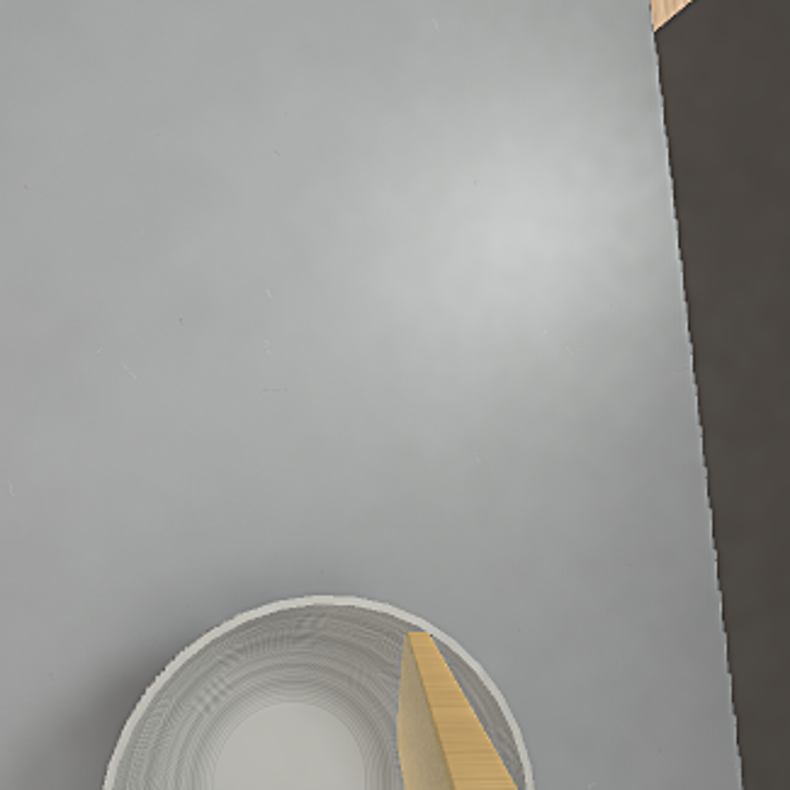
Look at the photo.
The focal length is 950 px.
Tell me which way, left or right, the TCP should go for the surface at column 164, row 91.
Hmm, left.

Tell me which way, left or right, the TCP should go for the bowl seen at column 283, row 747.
Hmm, right.

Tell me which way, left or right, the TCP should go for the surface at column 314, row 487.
Hmm, right.

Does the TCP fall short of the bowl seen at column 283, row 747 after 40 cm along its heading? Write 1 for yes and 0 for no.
0

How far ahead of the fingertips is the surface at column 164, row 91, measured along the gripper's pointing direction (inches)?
13.6 in more.

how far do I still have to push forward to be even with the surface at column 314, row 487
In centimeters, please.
I'd say 27.0 cm.

